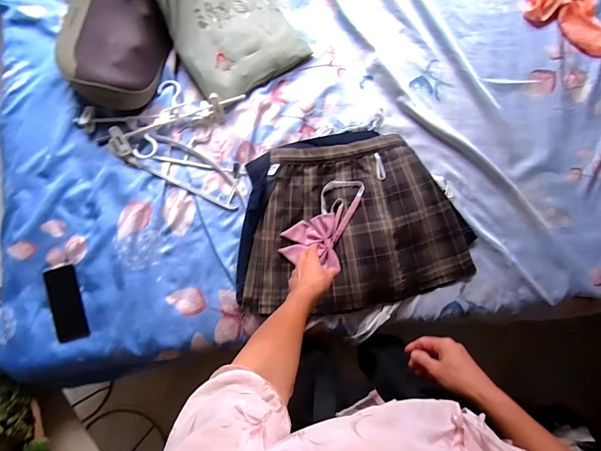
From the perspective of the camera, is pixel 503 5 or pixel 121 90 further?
pixel 503 5

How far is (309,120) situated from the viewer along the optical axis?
860mm

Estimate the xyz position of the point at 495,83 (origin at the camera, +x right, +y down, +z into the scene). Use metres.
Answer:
(0.502, -0.366, 0.906)

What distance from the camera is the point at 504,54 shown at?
913 mm

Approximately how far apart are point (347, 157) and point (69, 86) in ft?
2.215

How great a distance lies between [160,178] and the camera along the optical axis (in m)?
0.825

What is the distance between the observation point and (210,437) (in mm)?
289

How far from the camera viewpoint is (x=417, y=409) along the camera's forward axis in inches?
14.62

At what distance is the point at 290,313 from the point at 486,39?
2.903 ft

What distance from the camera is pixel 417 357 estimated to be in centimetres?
58.2

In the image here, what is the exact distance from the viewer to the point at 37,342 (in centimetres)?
74.8

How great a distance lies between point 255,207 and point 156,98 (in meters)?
0.360

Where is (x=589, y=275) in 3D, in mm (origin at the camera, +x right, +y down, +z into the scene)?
(706, 123, 861)

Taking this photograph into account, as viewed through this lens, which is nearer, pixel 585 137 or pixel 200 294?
pixel 200 294

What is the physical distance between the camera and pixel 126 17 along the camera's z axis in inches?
29.89

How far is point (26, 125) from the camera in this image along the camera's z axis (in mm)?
791

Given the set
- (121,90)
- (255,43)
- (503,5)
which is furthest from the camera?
(503,5)

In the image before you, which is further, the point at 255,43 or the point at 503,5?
the point at 503,5

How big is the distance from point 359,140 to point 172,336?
2.081 ft

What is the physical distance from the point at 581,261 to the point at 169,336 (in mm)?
998

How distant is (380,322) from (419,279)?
5.43 inches

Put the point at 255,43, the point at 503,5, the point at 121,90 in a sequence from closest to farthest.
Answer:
the point at 121,90 < the point at 255,43 < the point at 503,5

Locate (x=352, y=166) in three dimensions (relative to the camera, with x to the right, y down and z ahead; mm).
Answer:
(123, -139, 826)
